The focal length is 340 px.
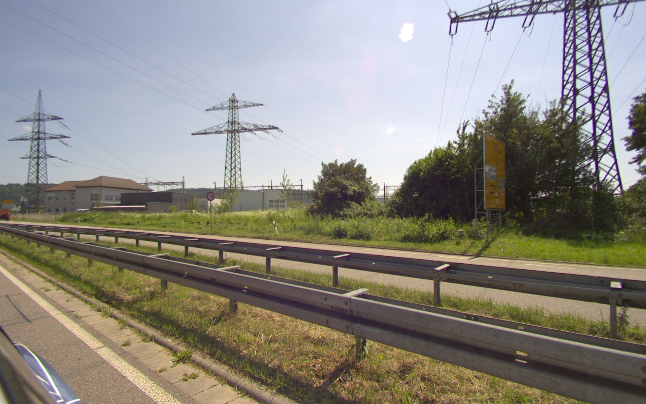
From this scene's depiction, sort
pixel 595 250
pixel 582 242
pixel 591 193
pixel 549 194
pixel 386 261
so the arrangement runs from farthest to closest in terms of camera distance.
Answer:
pixel 549 194 > pixel 591 193 > pixel 582 242 > pixel 595 250 > pixel 386 261

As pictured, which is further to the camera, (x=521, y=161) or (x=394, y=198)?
(x=394, y=198)

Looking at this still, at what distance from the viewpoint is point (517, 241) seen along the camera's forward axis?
15287mm

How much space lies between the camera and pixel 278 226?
25778 mm

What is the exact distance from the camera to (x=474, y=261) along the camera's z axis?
11741 mm

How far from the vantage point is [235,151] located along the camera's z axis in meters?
66.0

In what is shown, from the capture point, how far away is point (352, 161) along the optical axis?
3654 centimetres

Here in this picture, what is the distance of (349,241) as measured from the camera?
61.9 ft

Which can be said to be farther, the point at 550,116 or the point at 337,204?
the point at 337,204

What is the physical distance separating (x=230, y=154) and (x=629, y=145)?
5631 cm

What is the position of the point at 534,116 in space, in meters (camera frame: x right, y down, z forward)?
(12.88, -5.03, 21.05)

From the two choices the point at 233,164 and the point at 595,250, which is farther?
the point at 233,164

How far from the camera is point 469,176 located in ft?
75.6

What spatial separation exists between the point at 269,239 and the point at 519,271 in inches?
614

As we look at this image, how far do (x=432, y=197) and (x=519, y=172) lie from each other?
228 inches

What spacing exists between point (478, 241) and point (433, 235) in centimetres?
203

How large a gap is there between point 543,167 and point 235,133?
178ft

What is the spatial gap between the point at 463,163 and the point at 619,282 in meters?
16.6

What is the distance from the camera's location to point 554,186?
2085 cm

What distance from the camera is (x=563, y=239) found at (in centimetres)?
1688

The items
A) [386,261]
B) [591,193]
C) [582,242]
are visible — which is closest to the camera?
[386,261]

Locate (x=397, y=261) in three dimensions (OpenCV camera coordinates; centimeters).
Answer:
(261, 199, 1195)

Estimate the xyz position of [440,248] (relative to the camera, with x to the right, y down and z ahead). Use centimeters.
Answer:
(523, 202, 1528)
